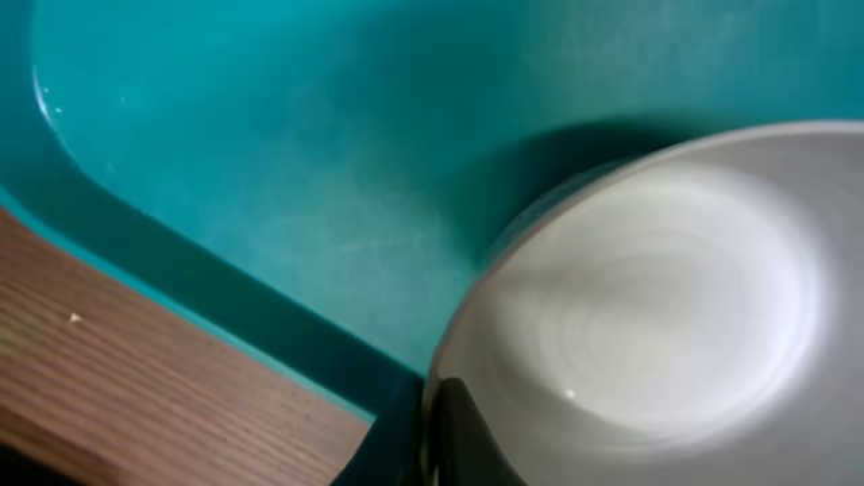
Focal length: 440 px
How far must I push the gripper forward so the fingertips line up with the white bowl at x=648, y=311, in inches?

Measured along the approach axis, the fingertips are short of the white bowl at x=648, y=311 by 1 in.

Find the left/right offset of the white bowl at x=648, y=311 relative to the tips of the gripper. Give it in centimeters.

The lateral offset of the white bowl at x=648, y=311 from the gripper fingertips is 6 cm to the right.

